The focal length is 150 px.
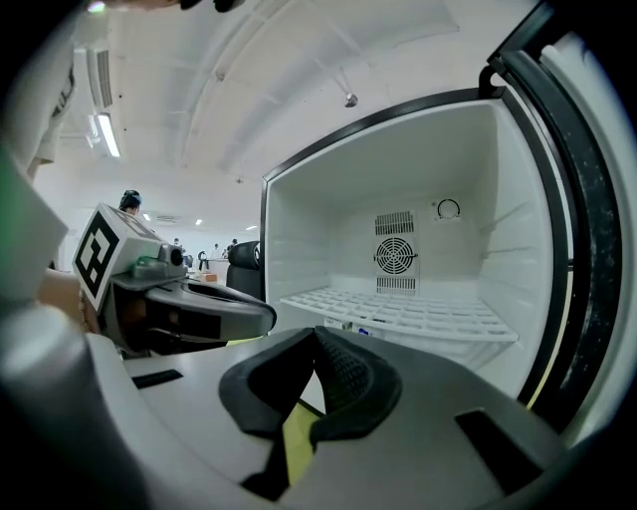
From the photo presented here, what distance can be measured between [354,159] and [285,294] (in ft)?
0.90

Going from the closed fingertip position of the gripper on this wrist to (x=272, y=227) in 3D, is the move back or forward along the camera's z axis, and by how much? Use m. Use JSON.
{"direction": "forward", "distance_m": 0.178}

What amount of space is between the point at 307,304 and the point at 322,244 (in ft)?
0.60

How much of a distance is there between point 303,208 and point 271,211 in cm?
8.8

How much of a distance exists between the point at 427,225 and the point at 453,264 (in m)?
0.10

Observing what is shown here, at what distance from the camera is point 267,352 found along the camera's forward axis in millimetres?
69

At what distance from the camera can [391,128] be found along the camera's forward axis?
0.14m

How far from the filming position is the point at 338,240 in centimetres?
41.7

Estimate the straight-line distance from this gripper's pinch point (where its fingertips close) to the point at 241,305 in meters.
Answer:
0.06

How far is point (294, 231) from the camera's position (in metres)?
0.33

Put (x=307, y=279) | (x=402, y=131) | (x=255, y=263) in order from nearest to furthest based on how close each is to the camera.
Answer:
1. (x=402, y=131)
2. (x=307, y=279)
3. (x=255, y=263)

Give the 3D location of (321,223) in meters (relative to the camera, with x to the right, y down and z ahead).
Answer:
(0.014, -0.074, 0.394)

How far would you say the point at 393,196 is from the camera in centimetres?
31.1

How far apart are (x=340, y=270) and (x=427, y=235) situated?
23.1 cm

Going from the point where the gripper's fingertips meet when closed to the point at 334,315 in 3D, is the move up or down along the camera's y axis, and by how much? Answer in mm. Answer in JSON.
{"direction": "down", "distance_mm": 40}

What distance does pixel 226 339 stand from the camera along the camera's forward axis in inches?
3.74

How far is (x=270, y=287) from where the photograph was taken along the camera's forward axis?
0.905 feet

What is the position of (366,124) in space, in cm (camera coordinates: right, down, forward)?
(6.1, -15.6, 14.7)

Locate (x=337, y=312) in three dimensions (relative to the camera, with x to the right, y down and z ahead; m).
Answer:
(0.032, 0.091, 0.215)

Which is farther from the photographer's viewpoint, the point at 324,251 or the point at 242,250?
the point at 242,250

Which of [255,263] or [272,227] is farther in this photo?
[255,263]

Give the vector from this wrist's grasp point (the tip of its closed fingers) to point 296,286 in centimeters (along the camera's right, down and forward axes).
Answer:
(-3.8, 2.4, 21.7)

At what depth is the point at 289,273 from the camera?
311 mm

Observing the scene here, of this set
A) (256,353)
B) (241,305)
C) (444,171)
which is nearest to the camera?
(256,353)

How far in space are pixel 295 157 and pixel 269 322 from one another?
0.805 feet

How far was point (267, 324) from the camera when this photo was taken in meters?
0.12
